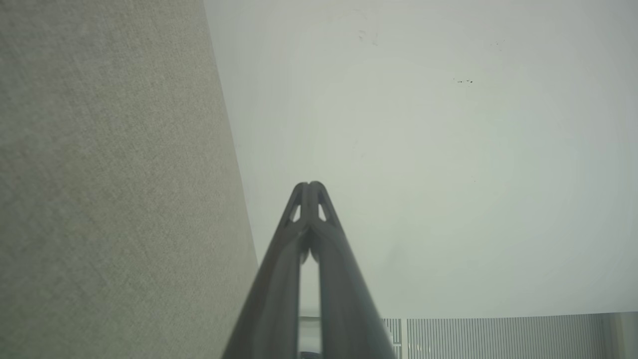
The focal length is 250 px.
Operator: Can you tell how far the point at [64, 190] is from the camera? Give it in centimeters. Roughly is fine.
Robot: 13cm.
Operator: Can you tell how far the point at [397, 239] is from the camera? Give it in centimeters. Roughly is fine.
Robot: 89cm.
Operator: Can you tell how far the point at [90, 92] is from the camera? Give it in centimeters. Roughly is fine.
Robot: 15cm.
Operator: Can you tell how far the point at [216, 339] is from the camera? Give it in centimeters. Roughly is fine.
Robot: 32cm.
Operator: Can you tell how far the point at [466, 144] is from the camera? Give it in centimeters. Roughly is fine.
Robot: 67cm.
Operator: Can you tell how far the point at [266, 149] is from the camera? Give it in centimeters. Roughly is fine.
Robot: 67cm.
